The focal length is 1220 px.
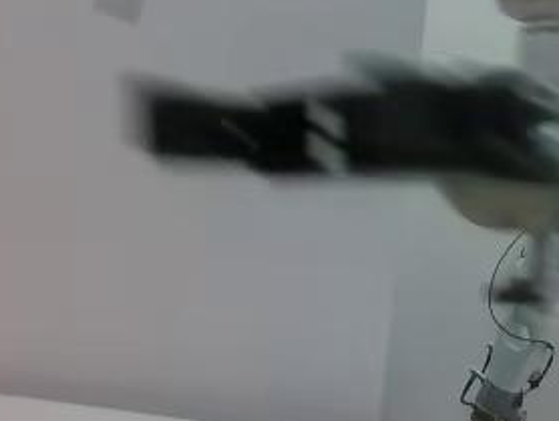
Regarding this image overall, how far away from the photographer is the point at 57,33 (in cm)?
81.0

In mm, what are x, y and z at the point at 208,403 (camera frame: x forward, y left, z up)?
(832, 47, -128)

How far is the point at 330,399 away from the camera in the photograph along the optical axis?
82.8 cm

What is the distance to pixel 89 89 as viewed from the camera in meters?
0.813

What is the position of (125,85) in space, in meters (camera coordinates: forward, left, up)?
(0.810, 0.100, 0.082)

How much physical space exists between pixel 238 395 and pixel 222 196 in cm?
13.4

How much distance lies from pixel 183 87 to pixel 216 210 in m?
0.084

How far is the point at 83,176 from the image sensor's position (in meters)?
0.820

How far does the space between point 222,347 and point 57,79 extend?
8.14 inches

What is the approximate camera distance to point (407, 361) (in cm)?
256.8

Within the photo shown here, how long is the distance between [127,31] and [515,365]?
1.282 metres

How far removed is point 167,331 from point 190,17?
0.683 ft

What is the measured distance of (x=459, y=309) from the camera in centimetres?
248.7

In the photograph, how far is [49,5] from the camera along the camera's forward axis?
0.808 meters

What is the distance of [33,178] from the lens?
0.822 metres

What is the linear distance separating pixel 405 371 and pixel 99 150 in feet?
6.008

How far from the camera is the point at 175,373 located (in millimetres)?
831

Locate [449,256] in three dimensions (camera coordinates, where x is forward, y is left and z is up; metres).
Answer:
(2.484, -0.346, -0.095)
